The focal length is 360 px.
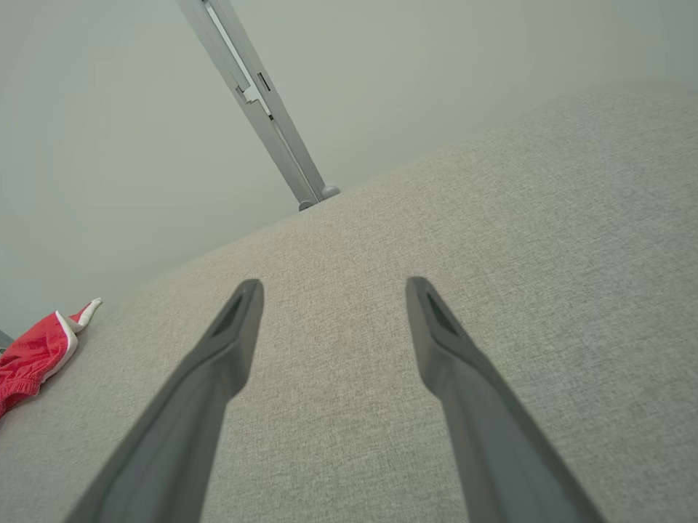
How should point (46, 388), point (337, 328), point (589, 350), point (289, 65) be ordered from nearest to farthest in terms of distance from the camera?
point (589, 350) < point (337, 328) < point (46, 388) < point (289, 65)

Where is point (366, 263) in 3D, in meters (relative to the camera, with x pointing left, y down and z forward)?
(-0.015, 0.002, 0.310)

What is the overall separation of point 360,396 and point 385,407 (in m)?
0.018

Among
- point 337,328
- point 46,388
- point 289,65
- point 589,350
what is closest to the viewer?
point 589,350

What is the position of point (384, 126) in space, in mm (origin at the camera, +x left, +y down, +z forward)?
(-65, -255, 678)

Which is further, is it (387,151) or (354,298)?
(387,151)

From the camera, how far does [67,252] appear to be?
780mm

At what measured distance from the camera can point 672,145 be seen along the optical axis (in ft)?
0.918

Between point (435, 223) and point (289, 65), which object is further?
point (289, 65)

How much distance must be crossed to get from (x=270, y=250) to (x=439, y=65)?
460mm

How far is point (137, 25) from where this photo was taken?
549 mm

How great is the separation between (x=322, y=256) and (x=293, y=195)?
0.443m

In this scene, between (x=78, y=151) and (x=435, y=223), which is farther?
(x=78, y=151)

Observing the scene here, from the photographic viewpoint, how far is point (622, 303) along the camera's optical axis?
0.205m

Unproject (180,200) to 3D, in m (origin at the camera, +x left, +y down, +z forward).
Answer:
(0.360, -0.131, 0.736)

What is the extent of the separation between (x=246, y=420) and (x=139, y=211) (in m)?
0.668

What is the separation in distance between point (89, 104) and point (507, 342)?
770mm

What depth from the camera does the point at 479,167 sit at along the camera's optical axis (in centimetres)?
35.6

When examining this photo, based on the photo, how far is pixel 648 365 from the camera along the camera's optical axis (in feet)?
0.588

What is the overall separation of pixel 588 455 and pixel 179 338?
32.5 centimetres

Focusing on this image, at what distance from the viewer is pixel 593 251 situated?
23.7 cm

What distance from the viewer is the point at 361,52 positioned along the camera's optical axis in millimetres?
600

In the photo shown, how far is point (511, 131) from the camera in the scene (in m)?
0.385
